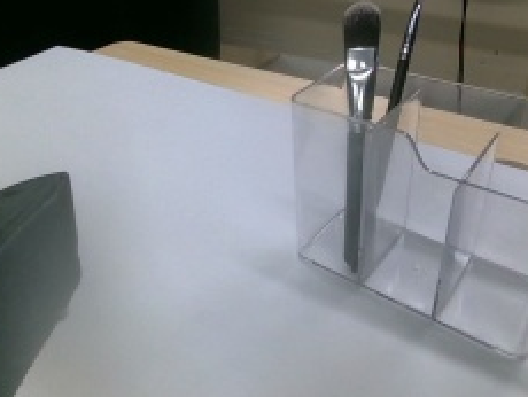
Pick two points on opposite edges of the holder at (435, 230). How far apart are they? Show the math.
Actual size ≈ 11.1 cm
Opposite edges: (387, 296), (461, 86)
Apparent size = sqrt((461 - 387)^2 + (296 - 86)^2) = 223 px
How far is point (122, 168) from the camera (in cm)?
38.0
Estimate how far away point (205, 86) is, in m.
0.502
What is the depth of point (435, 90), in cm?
25.2
